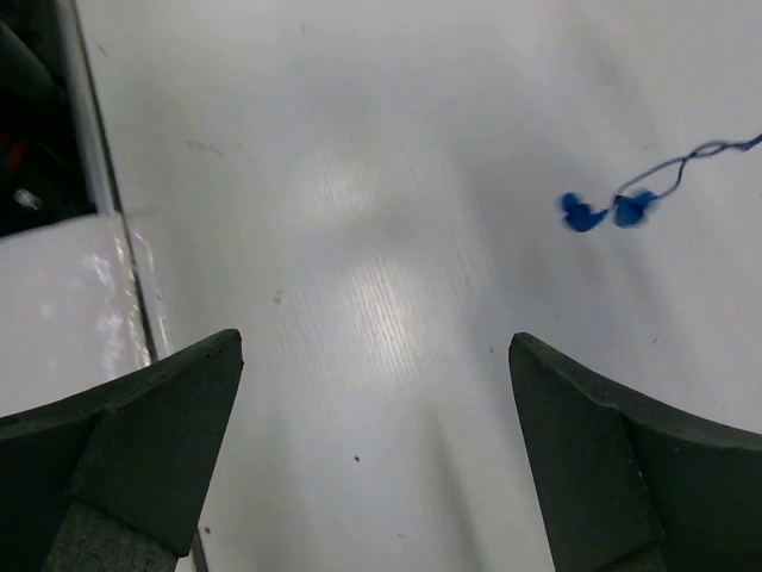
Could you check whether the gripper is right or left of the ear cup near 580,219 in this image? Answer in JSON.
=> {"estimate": "left"}
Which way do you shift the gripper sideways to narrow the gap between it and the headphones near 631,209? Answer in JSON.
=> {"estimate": "right"}
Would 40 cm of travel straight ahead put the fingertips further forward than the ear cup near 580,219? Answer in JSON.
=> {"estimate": true}
